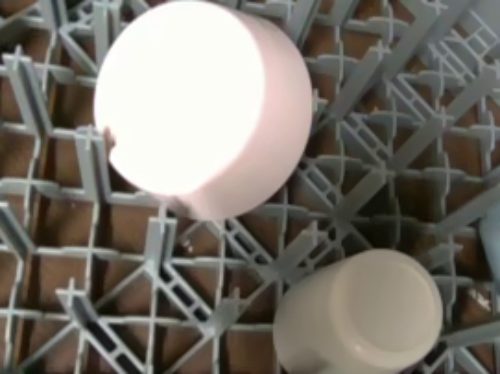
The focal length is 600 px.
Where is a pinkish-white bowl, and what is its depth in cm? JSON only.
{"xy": [203, 107], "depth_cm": 28.9}
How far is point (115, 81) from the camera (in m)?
0.30
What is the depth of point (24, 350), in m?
0.33
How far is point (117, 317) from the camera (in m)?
0.34
